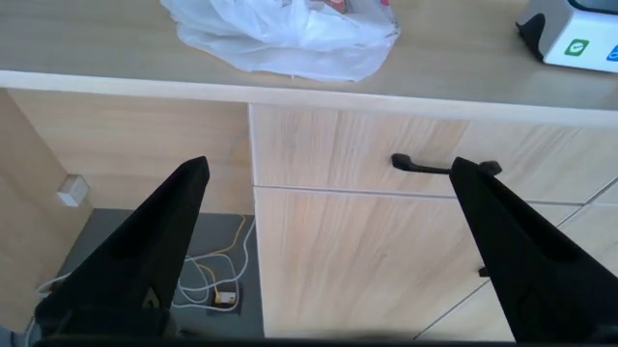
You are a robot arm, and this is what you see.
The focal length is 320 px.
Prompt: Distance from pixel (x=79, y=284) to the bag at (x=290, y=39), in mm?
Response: Approx. 221 millimeters.

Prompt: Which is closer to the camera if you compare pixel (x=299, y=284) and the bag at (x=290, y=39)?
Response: The bag at (x=290, y=39).

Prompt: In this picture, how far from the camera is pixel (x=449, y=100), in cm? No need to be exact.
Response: Approx. 29 centimeters.

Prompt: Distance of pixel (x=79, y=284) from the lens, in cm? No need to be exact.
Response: Approx. 7 centimeters.

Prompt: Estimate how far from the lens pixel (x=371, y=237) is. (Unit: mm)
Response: Approx. 477 millimeters.

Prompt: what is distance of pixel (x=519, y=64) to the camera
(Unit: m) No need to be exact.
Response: Approx. 0.35 meters.

